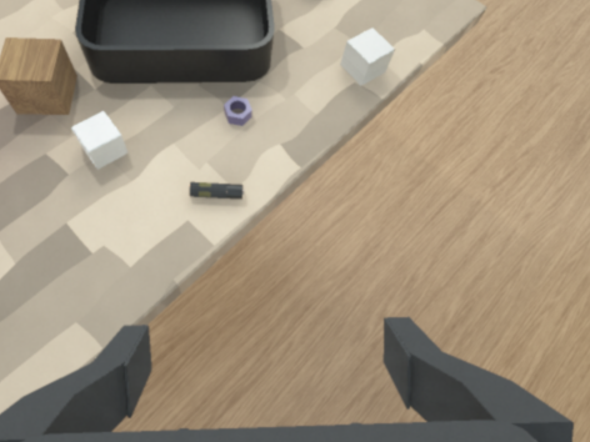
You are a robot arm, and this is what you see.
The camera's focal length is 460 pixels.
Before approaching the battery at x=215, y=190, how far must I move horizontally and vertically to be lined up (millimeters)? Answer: That's 44 millimetres left and 12 millimetres up.
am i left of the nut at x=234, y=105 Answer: no
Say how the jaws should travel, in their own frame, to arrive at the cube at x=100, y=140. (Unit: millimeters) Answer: 149 millimetres left, 58 millimetres up and 280 millimetres forward, relative to the hand.
